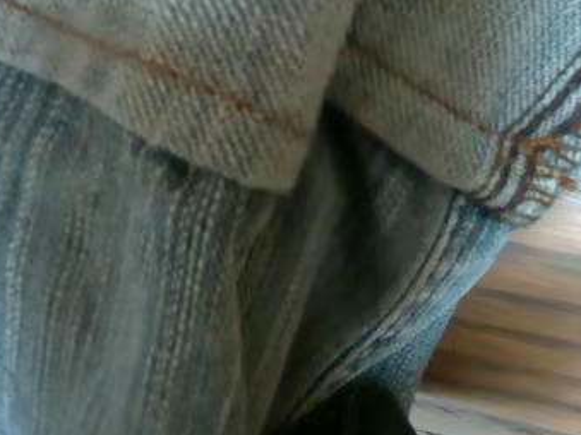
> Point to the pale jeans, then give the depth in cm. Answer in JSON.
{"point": [72, 249], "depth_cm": 9.9}
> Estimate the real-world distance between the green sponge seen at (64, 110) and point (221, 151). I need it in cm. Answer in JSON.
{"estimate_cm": null}
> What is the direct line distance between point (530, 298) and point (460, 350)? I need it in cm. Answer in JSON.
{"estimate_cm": 1.7}
